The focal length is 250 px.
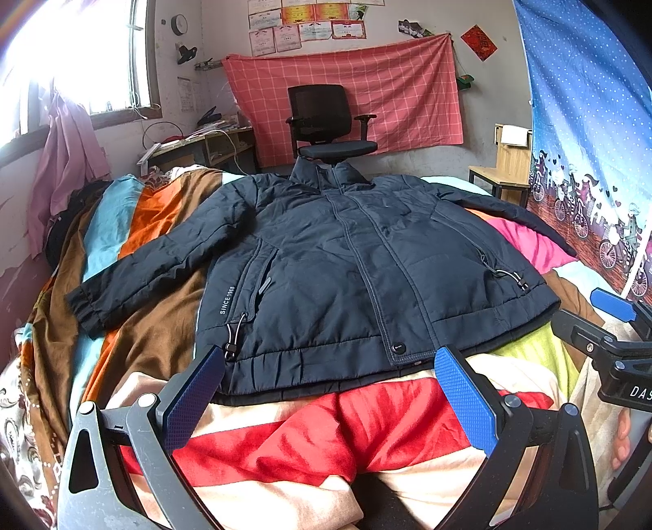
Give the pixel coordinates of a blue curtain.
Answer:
(591, 143)

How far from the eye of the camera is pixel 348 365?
22.5cm

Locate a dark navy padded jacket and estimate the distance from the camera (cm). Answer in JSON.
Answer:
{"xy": [346, 277], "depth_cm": 29.6}

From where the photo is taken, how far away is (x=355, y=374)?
220 millimetres

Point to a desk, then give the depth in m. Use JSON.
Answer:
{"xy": [196, 147], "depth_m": 0.867}

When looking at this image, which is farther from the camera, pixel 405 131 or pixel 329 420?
pixel 405 131

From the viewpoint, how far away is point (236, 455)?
6.55 inches

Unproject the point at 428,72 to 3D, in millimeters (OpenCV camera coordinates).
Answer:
(850, -1689, 1454)

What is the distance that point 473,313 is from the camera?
24.7cm

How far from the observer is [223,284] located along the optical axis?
316 millimetres

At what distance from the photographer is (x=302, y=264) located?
31.6cm

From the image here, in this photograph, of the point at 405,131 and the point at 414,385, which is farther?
the point at 405,131

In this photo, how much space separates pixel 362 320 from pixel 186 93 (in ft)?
6.238

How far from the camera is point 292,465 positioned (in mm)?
157

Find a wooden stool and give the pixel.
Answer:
[505, 175]

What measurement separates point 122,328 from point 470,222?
0.601 metres

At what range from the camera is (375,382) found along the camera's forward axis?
0.225 m

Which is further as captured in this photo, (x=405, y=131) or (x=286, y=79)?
(x=405, y=131)

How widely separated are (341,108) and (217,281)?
1778 mm

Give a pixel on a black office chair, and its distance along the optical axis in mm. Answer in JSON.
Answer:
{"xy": [330, 126], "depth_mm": 1621}

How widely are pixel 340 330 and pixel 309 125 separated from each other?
1.753 meters

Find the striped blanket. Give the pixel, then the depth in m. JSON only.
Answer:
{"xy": [285, 440], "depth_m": 0.176}

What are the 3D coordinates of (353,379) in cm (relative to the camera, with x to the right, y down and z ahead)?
(2.5, 10.1, 22.4)
